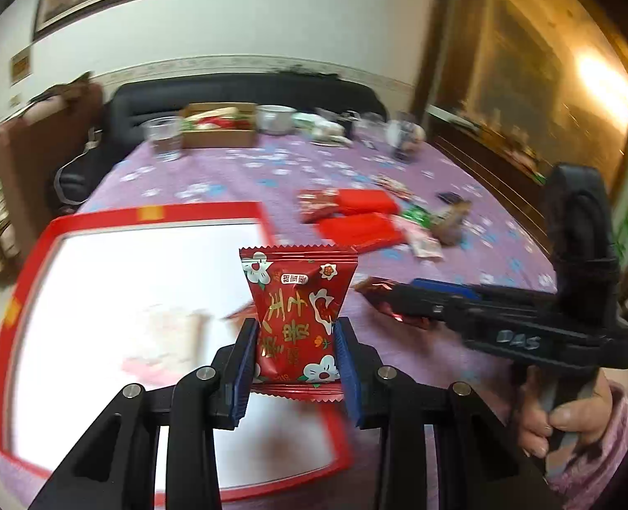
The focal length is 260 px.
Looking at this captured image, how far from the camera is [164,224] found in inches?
9.58

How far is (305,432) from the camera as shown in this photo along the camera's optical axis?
0.439ft

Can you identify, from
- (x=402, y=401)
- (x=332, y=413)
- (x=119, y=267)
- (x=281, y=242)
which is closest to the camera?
(x=402, y=401)

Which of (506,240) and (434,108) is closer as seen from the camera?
(506,240)

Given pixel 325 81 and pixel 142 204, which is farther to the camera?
pixel 325 81

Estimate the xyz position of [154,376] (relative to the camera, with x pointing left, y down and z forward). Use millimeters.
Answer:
(107, 83, 135)

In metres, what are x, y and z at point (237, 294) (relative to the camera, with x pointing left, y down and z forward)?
(0.064, 0.033, 0.207)

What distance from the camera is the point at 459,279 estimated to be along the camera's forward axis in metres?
0.286

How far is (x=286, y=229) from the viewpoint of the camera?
29.1 centimetres

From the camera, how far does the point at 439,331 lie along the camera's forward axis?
220mm

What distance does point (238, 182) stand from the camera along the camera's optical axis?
1.157ft

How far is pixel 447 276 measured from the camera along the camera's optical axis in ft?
0.934

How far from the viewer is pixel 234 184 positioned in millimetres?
346

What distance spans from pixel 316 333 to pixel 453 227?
0.285m

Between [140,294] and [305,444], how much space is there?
0.175 metres

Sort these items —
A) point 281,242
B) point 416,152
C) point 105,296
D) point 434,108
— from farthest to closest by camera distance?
point 434,108 → point 416,152 → point 281,242 → point 105,296

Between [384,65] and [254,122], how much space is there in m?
1.629

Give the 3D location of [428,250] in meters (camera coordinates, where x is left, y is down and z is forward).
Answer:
(-0.141, -0.005, 0.291)

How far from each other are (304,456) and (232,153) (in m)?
0.474

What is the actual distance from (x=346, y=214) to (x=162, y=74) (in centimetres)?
172.6

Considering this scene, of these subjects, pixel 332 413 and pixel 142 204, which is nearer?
pixel 332 413

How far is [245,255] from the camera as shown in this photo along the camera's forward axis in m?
0.111

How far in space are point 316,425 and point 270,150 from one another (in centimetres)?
45.7
